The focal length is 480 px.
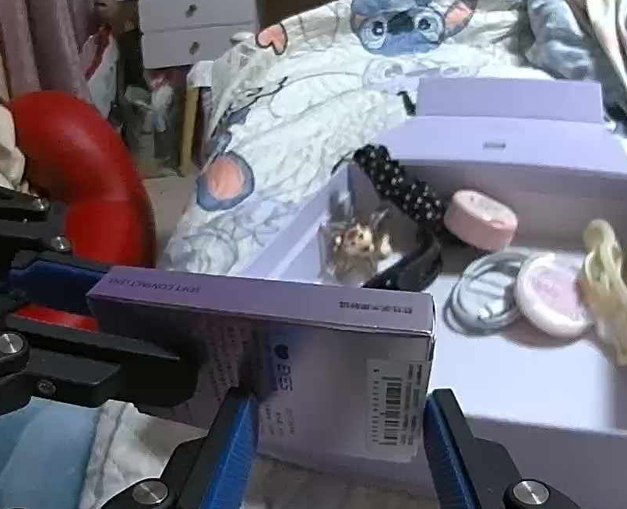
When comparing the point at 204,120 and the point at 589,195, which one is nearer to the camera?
the point at 589,195

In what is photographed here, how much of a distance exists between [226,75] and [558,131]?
49.8cm

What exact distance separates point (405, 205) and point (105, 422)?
0.242 metres

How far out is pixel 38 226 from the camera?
0.141 m

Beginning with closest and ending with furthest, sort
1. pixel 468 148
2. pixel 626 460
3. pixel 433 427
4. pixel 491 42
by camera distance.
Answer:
pixel 433 427 → pixel 626 460 → pixel 468 148 → pixel 491 42

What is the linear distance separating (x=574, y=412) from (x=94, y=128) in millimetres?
902

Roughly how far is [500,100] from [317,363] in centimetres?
49.3

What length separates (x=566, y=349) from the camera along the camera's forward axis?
0.761 ft

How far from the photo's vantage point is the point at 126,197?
862 mm

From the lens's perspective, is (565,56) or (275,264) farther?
(565,56)

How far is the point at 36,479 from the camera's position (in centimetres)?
24.4

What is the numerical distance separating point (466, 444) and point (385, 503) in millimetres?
118

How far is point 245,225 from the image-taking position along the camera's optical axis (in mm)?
376

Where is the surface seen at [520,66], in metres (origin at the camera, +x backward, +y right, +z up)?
(-0.723, 0.349, 0.326)

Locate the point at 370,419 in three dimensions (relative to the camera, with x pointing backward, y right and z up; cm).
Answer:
(-11.5, 1.4, -4.1)

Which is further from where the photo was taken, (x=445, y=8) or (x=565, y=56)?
(x=445, y=8)

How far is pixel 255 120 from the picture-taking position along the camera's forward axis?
55.4 centimetres

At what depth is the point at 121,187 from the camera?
0.860m

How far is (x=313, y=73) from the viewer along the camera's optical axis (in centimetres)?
65.4

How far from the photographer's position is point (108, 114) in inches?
61.25

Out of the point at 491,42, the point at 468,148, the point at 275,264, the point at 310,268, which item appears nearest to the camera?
the point at 275,264

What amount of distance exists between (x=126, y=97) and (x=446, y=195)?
60.49 inches

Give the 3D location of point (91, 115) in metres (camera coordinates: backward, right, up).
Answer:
(-0.850, -0.440, 0.276)
